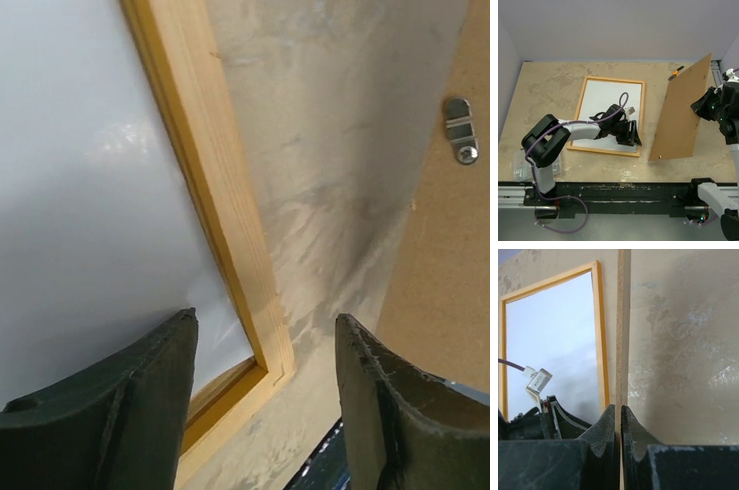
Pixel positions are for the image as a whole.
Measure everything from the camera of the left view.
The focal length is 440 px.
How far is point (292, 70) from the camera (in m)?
0.156
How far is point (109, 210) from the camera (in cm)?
12.3
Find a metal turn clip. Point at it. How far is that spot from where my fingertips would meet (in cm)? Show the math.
Where the fingertips would meet: pixel (266, 321), depth ≈ 14.8 cm
Metal turn clip: pixel (460, 130), depth ≈ 23.4 cm
Forward = object depth - fingertip depth = 23.4 - 14.8 = 8.6 cm
Right of the fingertips ≈ 10.0 cm
Down from the fingertips ≈ -8.8 cm
Straight-line distance = √(forward² + right² + down²) = √(8.6² + 10.0² + (-8.8)²) = 15.9 cm
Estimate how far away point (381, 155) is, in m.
0.216
